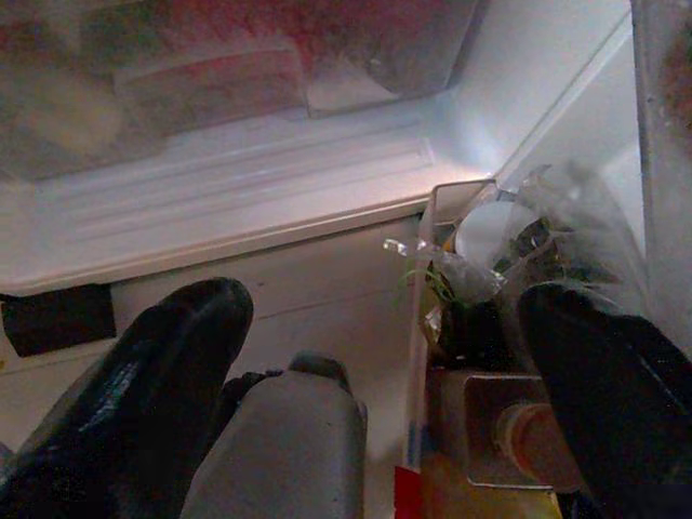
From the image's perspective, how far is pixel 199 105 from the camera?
0.477 meters

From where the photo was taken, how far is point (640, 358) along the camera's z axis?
68mm

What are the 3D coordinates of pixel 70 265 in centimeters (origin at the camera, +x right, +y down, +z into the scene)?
(-31.8, 0.9, 50.0)

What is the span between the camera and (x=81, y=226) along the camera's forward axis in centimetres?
48.6

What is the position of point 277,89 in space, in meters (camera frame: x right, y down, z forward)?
(-0.076, -0.183, 0.476)

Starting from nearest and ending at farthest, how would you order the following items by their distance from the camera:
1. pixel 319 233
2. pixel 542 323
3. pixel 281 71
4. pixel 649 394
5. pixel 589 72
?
pixel 649 394 < pixel 542 323 < pixel 589 72 < pixel 281 71 < pixel 319 233

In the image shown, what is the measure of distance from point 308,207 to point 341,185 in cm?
4.6

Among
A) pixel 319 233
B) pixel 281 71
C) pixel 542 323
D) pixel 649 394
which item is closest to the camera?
pixel 649 394

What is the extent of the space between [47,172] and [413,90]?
42.2 centimetres

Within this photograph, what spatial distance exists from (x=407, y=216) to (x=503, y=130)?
0.163 m

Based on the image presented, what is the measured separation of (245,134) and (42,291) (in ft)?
1.022

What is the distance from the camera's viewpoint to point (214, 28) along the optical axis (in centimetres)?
39.0

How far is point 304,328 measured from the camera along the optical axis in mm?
538

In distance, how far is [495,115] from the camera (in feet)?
1.448

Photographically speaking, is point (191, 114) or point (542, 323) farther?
point (191, 114)

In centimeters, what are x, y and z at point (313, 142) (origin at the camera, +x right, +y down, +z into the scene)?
(-3.9, -13.0, 49.3)

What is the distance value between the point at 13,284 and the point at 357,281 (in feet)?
1.300

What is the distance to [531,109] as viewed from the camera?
0.374m

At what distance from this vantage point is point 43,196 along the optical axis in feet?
1.592

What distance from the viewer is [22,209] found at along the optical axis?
48.1 cm

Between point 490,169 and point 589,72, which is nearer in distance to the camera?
point 589,72

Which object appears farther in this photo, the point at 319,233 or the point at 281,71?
the point at 319,233
